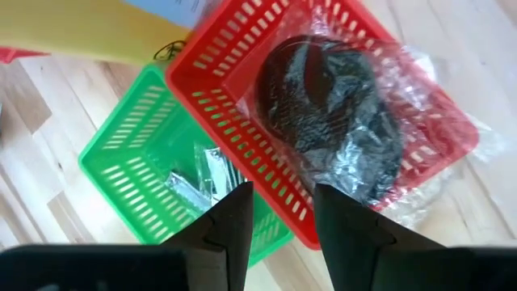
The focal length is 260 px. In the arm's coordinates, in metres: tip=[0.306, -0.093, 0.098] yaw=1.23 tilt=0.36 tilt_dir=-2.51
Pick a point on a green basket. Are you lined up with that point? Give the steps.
Green basket: pixel (140, 145)
Spot straight below the gripper: (304, 159)
Error right in the picture ≈ -0.160 m
Error up in the picture ≈ -0.005 m, ignoring height (the point only appears above the landing spot because of the viewpoint)
Picture right, in the arm's axes = (cos(yaw), sin(yaw)) = (cos(1.23), sin(1.23)) = (0.334, 0.942)
Picture up, in the arm's axes = (-sin(yaw), cos(yaw)) = (-0.942, 0.334)
Move = error right × picture right + error up × picture up = -0.160 × (0.334, 0.942) + (-0.005) × (-0.942, 0.334) = (-0.049, -0.152) m
New position = tip + move = (0.306, -0.093) + (-0.049, -0.152) = (0.257, -0.245) m
Length of the move = √((-0.049)² + (-0.152)²) = 0.160 m
Lined up (within 0.02 m)? 0.160 ≥ 0.02, so no
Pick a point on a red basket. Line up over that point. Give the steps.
Red basket: pixel (212, 72)
Spot straight below the gripper: (304, 159)
Error right in the picture ≈ -0.075 m
Error up in the picture ≈ 0.058 m
Picture right, in the arm's axes = (cos(yaw), sin(yaw)) = (cos(1.23), sin(1.23)) = (0.334, 0.942)
Picture up, in the arm's axes = (-sin(yaw), cos(yaw)) = (-0.942, 0.334)
Move = error right × picture right + error up × picture up = -0.075 × (0.334, 0.942) + 0.058 × (-0.942, 0.334) = (-0.080, -0.051) m
New position = tip + move = (0.306, -0.093) + (-0.080, -0.051) = (0.226, -0.144) m
Length of the move = √((-0.080)² + (-0.051)²) = 0.095 m
Lined up before moving (within 0.02 m)? 0.095 ≥ 0.02, so no
